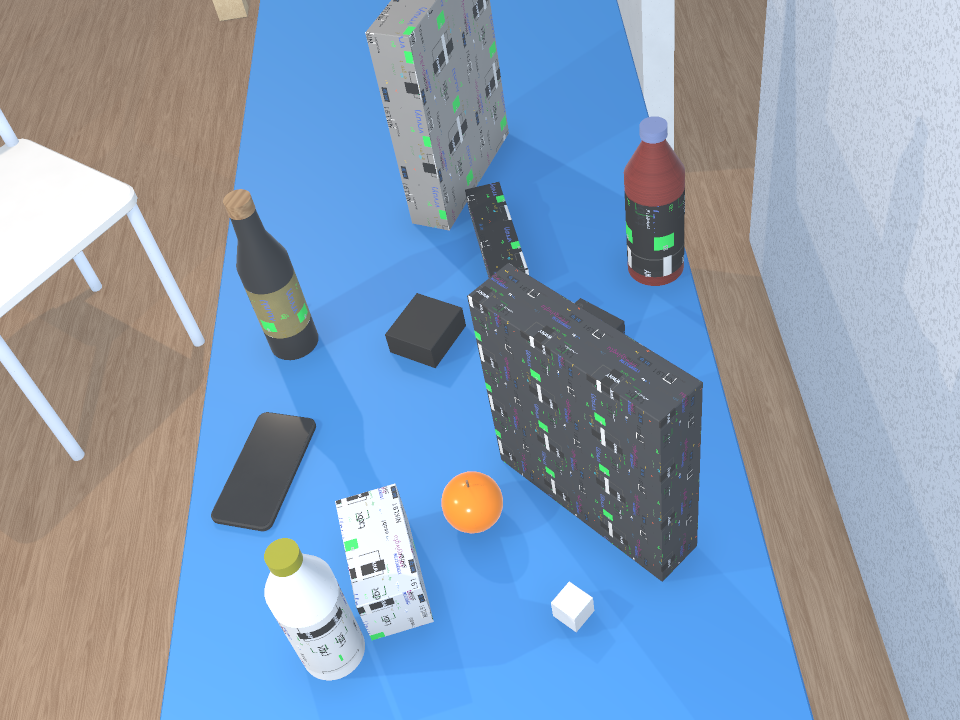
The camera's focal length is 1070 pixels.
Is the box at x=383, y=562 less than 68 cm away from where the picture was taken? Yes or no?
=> No.
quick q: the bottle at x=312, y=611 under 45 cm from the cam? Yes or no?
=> No.
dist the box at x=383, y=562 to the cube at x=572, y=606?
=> ~18.2 cm.
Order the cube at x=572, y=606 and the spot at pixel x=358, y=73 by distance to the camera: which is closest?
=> The cube at x=572, y=606.
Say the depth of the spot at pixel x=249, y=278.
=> ~118.5 cm.
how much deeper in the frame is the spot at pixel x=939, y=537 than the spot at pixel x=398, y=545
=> ~46.9 cm.
